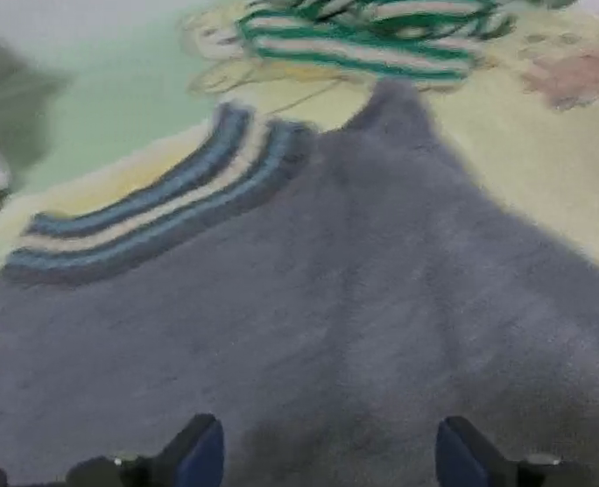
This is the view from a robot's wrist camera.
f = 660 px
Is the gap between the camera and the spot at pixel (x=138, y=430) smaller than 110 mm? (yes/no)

no

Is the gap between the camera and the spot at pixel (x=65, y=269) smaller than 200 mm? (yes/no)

no

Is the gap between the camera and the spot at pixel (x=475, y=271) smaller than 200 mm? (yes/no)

no

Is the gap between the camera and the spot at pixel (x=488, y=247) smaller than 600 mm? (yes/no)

yes

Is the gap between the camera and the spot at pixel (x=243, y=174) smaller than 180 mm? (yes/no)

no

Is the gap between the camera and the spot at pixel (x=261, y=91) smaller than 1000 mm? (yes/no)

yes

